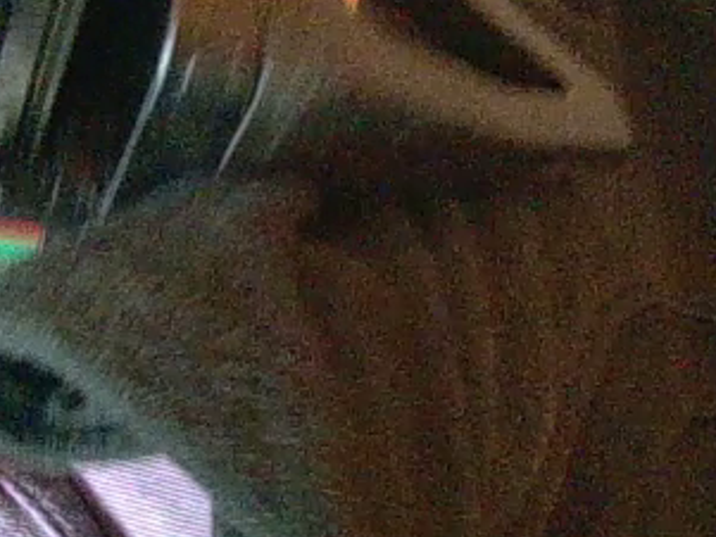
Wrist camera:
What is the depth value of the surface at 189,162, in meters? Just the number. 0.092
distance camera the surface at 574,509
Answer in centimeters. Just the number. 19.0
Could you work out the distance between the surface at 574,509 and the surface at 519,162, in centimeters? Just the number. 9.1
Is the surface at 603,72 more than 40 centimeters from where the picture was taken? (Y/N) N
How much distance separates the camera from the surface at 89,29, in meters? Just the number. 0.090
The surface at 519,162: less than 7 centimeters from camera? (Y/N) N
